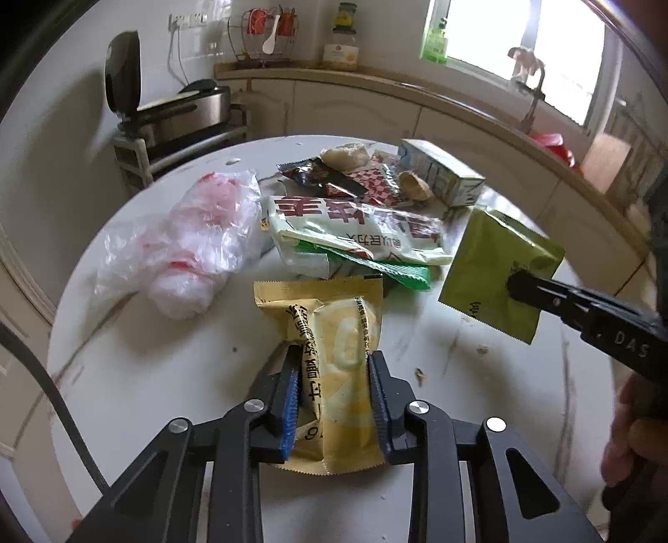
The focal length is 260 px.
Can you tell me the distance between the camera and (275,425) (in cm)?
7.6

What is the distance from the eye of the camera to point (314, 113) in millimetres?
795

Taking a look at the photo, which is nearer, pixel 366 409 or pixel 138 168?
pixel 366 409

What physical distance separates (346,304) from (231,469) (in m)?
0.084

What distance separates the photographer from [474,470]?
6.4cm

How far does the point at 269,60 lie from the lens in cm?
85.2

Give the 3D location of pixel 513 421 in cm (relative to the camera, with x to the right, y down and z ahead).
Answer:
(16.3, 12.0, 18.5)

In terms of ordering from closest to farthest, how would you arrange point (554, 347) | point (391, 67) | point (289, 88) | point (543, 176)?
point (554, 347)
point (543, 176)
point (289, 88)
point (391, 67)

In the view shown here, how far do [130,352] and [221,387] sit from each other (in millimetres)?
95

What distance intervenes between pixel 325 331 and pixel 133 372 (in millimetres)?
183

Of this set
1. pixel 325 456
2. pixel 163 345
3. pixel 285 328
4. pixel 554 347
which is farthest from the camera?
pixel 554 347

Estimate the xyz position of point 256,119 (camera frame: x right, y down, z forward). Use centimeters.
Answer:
(-30.7, -68.0, 90.8)

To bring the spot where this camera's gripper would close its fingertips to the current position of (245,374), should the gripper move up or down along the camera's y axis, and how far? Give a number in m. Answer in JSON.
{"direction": "down", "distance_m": 0.030}

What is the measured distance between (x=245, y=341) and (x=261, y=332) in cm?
1.6

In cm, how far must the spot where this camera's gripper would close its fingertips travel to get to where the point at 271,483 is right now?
10.7

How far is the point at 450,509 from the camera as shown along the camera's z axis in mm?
42

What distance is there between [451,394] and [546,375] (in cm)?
13.3

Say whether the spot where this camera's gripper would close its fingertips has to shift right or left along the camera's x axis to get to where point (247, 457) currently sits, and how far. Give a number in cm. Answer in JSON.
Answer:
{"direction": "left", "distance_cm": 2.3}

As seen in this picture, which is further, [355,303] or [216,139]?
[216,139]

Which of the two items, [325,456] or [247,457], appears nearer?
[247,457]

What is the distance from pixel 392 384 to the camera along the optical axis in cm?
9.5

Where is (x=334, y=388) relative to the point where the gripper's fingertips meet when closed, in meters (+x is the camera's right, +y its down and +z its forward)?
(0.000, 0.005, -0.026)

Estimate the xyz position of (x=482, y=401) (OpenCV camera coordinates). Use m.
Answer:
(0.129, 0.098, 0.198)

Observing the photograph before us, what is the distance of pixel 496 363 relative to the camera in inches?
8.78

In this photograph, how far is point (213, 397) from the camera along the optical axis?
17.9cm

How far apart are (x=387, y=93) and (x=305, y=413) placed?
33.21 inches

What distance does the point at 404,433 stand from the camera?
7.6 cm
